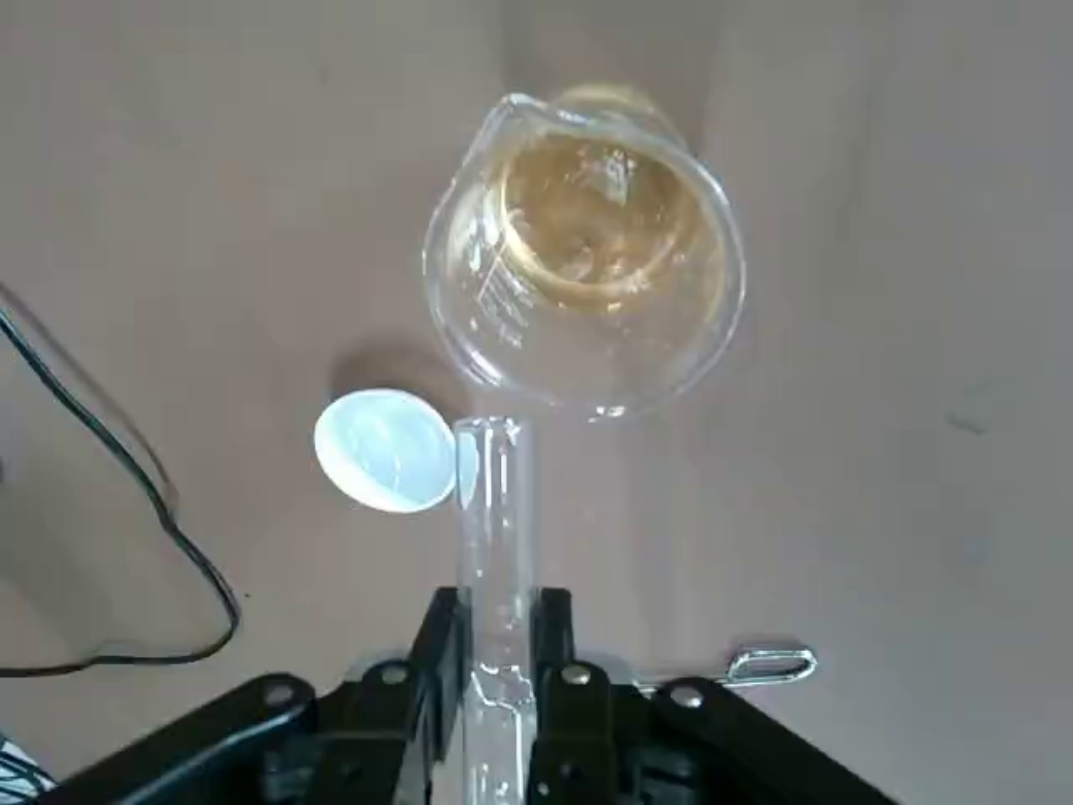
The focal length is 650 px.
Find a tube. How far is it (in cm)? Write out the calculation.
Position in the image: (490, 522)
Opposite edges: (469, 611), (531, 609)
Span in pixels = √((531 − 469)² + (611 − 609)²) = 62 px
True span ≈ 1.3 cm
Distance from the camera = focal length × true span / span in pixels = 650 × 1.3 / 62 = 13.6 cm
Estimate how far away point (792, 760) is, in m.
0.09
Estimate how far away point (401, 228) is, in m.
0.26
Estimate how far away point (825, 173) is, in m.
0.23
